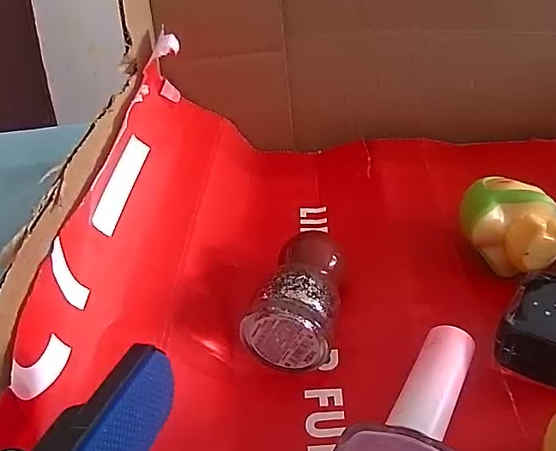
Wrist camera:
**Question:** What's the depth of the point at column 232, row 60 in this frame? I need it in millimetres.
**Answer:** 266 millimetres

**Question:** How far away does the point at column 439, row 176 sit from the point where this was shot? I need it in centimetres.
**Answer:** 25.8 centimetres

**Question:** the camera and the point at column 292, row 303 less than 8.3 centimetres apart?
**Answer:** no

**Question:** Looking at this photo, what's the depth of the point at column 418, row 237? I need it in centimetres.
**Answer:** 22.3 centimetres

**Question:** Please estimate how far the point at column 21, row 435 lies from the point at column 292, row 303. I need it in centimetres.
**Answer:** 9.2 centimetres

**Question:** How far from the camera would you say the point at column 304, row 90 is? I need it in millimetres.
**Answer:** 275 millimetres

